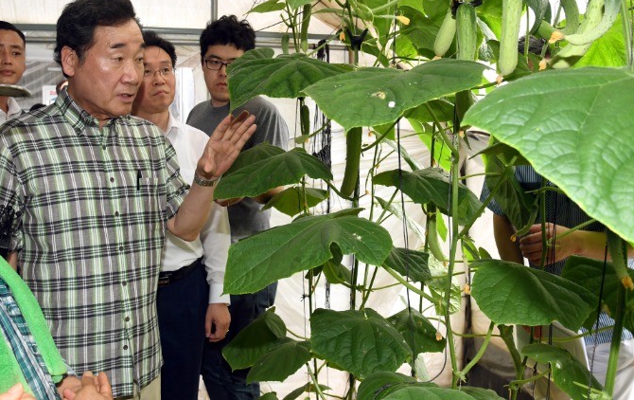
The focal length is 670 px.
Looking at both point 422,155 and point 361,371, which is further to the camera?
point 422,155

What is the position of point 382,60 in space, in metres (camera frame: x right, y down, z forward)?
(0.12, -0.26, 1.24)

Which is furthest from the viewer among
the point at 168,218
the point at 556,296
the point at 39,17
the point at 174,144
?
the point at 39,17

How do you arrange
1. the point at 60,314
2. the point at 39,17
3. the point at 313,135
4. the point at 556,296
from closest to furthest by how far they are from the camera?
1. the point at 556,296
2. the point at 313,135
3. the point at 60,314
4. the point at 39,17

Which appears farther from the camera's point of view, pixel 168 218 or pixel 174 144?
pixel 174 144

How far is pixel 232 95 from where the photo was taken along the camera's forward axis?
101 cm

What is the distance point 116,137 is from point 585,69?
1.56 metres

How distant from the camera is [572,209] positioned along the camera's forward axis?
2.04 meters

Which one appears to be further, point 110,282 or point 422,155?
point 422,155

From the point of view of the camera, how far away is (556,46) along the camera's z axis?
3.28 feet

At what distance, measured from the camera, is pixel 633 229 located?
40 cm

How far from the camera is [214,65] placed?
267 cm

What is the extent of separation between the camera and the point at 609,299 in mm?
993

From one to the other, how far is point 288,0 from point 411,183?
1.36ft

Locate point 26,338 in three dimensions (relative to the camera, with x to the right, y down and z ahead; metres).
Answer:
(-0.57, 0.27, 1.31)

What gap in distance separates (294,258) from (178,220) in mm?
1156

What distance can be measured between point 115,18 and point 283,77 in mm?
1005

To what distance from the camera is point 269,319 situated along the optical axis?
5.33 ft

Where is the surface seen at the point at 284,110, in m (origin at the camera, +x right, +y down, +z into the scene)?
(-0.18, -0.50, 3.75)

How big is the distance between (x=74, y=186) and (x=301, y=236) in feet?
3.12

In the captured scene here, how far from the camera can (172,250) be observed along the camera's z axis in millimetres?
2203

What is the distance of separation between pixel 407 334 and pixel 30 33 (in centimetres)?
282

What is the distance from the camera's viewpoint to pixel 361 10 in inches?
45.0
